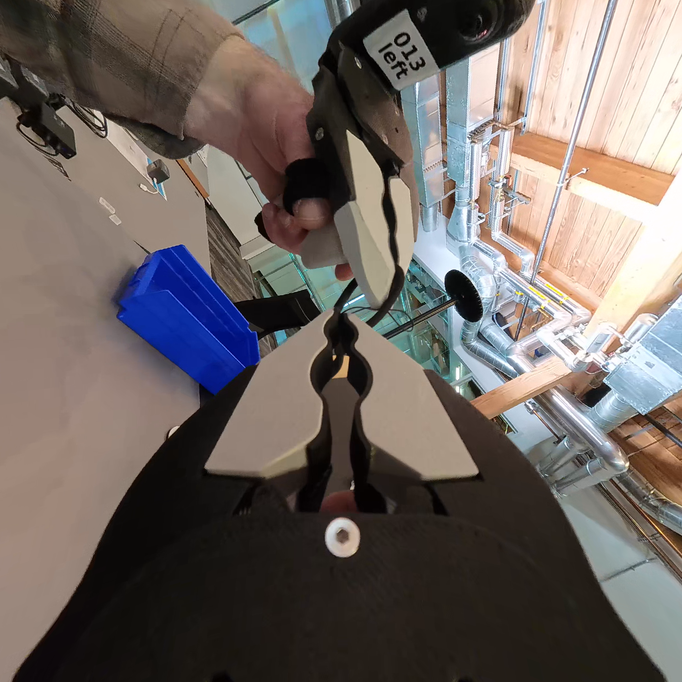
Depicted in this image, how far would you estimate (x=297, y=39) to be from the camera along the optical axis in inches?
151.19

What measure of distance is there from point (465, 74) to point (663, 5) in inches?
42.50

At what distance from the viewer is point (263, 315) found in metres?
1.519

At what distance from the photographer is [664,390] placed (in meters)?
1.748

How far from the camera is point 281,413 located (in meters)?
0.078

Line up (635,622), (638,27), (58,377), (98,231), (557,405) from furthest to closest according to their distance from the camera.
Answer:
1. (635,622)
2. (557,405)
3. (638,27)
4. (98,231)
5. (58,377)

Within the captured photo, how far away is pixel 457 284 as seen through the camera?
1.989m

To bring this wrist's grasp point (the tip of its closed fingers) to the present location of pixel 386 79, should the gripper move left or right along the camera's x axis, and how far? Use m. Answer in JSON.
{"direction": "right", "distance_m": 0.028}

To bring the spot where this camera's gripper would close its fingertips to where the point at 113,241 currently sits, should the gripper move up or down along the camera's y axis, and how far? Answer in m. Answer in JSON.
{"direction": "up", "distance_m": 0.183}

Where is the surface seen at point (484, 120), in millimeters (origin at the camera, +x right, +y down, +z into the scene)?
(1283, -1974, 2562)

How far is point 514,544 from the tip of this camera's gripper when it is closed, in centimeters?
11.7

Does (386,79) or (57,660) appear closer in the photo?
(57,660)

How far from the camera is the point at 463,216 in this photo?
3250 mm

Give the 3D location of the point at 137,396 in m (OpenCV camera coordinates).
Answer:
(-0.305, 0.084, 0.428)

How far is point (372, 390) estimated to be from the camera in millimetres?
86

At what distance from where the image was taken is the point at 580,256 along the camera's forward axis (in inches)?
111.99

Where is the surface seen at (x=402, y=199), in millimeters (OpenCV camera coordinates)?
(39, -89, 180)

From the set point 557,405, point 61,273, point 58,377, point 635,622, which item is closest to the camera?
point 58,377

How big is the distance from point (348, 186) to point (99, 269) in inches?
21.49

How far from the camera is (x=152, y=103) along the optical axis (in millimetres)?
201

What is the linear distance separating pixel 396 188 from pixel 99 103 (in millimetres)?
225

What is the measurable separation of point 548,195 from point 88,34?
3685mm

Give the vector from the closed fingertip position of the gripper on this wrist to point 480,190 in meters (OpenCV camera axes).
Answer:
(1.783, -1.915, 3.518)

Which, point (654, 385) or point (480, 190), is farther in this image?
point (480, 190)

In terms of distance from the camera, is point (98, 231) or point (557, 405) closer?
point (98, 231)

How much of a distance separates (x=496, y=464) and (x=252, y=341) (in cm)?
74.9

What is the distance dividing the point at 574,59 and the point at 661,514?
144.42 inches
